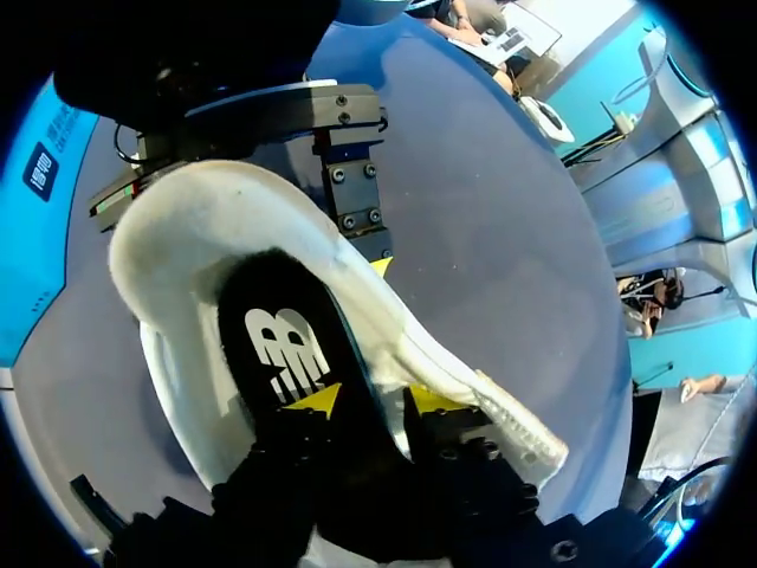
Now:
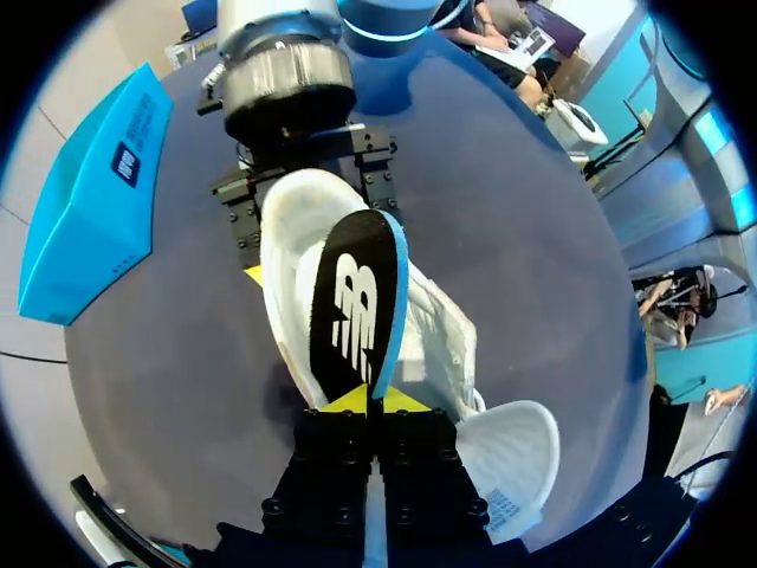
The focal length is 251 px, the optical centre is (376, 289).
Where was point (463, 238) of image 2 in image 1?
[453, 261]
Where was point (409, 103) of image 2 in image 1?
[384, 84]
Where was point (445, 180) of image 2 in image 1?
[429, 182]
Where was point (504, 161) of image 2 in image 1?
[495, 161]
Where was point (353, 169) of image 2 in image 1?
[310, 159]
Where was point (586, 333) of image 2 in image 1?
[578, 358]
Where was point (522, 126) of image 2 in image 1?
[510, 122]
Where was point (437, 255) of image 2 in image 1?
[422, 286]
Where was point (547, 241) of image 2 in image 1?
[543, 260]
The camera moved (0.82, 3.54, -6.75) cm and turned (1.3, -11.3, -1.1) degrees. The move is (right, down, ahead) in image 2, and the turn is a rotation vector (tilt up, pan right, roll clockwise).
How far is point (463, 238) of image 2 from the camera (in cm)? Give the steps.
In image 1: (453, 261)
Lens distortion: small
Without the rotation = (453, 261) rotated by (-1.3, 11.3, 1.1) degrees = (512, 267)
Disparity in x = 512 - 463 = 49 px
Pixels from centre = 512 - 376 = 136 px
Depth = (focal length · move right - pixels from centre · move ahead) / disparity = (251 · 0.82 - 136 · (-6.75)) / 49 = (205.82 - (-918)) / 49 = 1123.82 / 49 = 22.9 cm
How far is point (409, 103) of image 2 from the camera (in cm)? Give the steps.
In image 1: (384, 84)
Lens distortion: too large to triangulate
Estimated depth ≈ 27.8 cm
